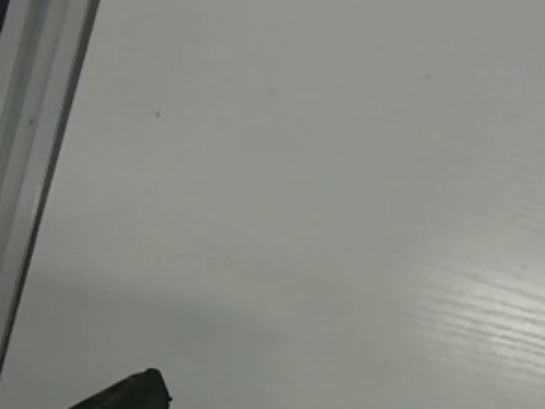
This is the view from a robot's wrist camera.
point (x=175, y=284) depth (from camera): 14.0 in
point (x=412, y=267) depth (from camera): 13.9 in
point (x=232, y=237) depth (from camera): 14.1 in
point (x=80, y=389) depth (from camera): 13.8 in
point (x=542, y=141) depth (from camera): 14.2 in
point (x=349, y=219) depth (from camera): 14.1 in
